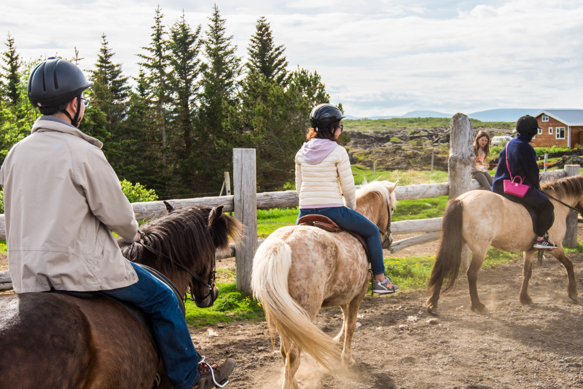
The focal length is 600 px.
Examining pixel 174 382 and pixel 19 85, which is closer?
pixel 174 382

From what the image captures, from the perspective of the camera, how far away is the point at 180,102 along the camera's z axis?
1843 inches

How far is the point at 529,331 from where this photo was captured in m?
7.19

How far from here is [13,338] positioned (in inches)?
108

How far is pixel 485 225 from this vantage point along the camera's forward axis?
8.00 m

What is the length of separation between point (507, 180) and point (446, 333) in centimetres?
249

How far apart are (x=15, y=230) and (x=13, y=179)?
0.27 metres

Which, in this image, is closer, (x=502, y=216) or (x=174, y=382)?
(x=174, y=382)

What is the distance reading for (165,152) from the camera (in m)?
45.2

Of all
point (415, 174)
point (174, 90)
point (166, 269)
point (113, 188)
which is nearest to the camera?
point (113, 188)

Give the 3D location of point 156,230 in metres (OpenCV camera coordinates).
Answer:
(-0.93, 0.26, 4.36)

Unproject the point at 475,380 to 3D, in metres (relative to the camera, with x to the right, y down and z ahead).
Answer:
(1.80, 1.81, 5.70)

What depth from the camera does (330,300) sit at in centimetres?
592

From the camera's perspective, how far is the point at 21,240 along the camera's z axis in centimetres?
321

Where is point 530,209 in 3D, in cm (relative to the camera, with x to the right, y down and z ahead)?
(341, 21, 830)

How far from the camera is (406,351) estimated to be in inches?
265

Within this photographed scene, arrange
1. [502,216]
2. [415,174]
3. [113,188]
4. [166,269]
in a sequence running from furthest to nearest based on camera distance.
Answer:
[415,174], [502,216], [166,269], [113,188]

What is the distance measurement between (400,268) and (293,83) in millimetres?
26313

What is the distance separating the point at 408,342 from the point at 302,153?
9.13 ft

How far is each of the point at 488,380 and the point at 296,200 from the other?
4.37 m

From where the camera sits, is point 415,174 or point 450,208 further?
point 415,174

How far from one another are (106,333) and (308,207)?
10.0 feet

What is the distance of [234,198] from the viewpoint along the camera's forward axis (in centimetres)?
856
